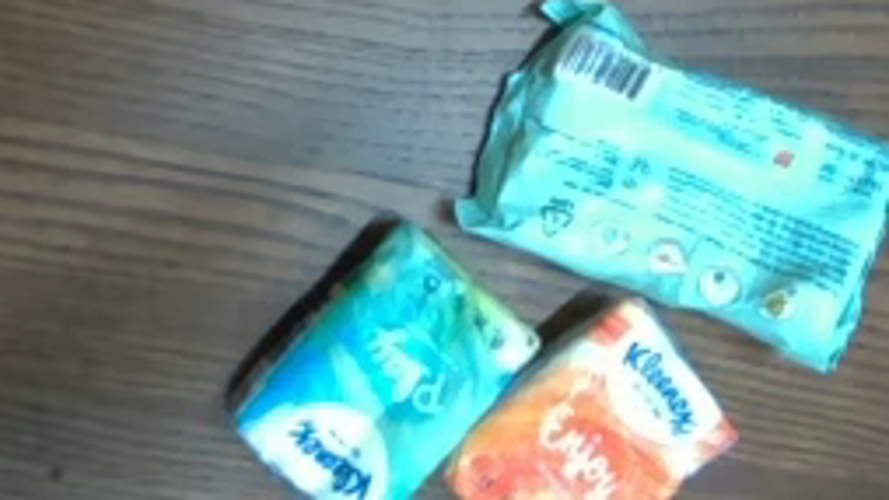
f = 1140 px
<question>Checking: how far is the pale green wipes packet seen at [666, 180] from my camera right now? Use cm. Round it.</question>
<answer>33 cm</answer>
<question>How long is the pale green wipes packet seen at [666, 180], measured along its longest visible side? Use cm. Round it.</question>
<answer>12 cm</answer>
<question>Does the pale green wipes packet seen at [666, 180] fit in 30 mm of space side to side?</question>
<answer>Nope</answer>
